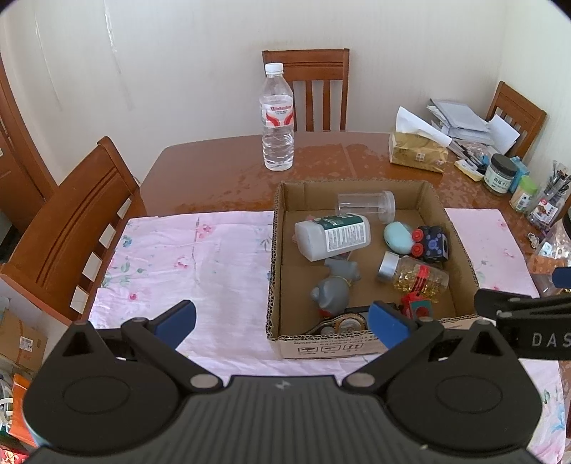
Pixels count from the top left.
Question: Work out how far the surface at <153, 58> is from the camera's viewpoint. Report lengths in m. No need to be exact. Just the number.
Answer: 0.94

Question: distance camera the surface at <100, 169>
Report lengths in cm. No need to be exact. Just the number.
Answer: 47

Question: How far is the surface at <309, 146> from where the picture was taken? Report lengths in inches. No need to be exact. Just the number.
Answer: 24

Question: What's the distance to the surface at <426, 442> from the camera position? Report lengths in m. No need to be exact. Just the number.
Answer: 0.04

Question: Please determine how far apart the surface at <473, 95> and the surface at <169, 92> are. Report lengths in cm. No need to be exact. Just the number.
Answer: 164

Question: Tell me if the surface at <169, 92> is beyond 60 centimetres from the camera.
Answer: yep

